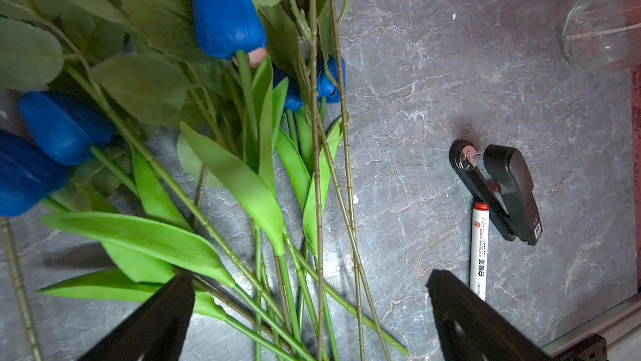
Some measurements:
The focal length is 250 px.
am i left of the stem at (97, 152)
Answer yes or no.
No.
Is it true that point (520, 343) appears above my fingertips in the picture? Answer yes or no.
No.
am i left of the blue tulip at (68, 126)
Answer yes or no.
No.
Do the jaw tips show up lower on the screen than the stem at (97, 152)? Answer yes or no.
Yes.
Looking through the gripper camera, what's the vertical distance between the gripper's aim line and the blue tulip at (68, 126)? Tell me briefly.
About 3.5 centimeters up.
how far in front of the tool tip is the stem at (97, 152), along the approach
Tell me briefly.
Around 7.3 centimeters to go.
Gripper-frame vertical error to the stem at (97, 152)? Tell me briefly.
Estimate: 1.4 centimeters up.
